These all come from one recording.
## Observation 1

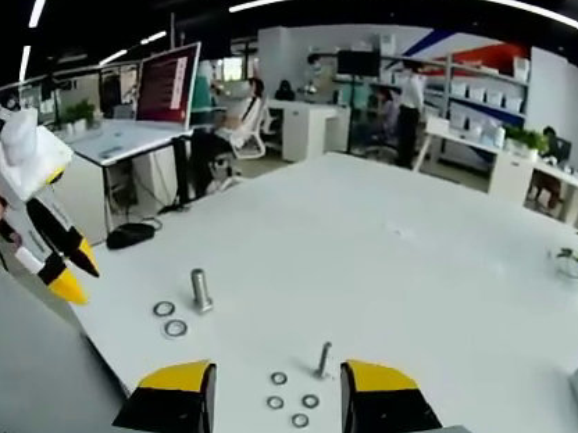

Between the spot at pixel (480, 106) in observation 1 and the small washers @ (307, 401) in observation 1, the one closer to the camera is the small washers @ (307, 401) in observation 1.
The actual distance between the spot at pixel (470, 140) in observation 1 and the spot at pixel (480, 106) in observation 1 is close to 303 centimeters.
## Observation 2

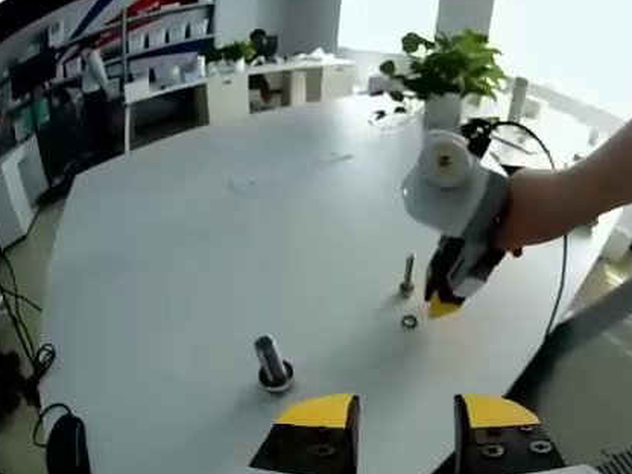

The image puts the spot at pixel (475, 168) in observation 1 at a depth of 437 centimeters.
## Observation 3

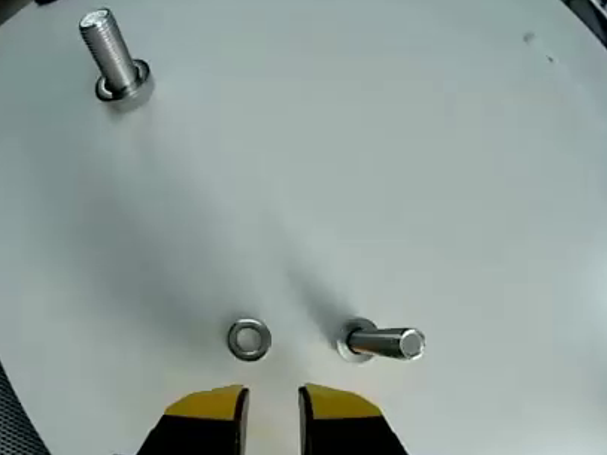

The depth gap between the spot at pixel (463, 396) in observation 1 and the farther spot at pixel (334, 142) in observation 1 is 438 centimeters.
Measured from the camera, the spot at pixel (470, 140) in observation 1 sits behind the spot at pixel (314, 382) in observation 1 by 253 centimeters.
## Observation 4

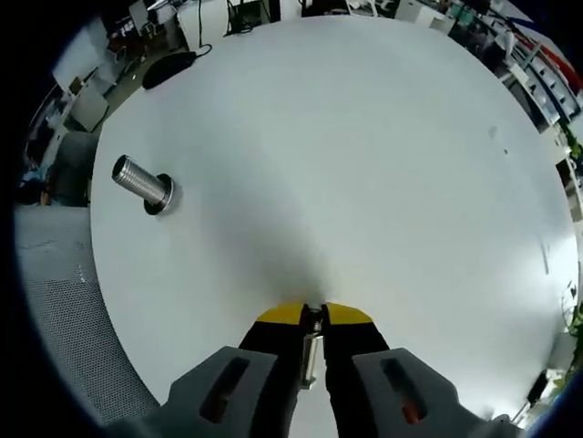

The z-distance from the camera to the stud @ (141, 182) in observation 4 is 9 centimeters.
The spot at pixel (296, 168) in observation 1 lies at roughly 103 centimeters from the camera.
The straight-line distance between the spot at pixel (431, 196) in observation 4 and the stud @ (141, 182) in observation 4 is 22 centimeters.
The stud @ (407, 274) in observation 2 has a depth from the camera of 37 centimeters.
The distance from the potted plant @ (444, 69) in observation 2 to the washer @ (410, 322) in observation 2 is 84 centimeters.
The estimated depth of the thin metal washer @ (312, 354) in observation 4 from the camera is 11 centimeters.
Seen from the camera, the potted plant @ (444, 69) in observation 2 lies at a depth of 84 centimeters.
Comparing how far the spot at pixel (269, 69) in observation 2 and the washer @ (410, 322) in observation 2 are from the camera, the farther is the spot at pixel (269, 69) in observation 2.
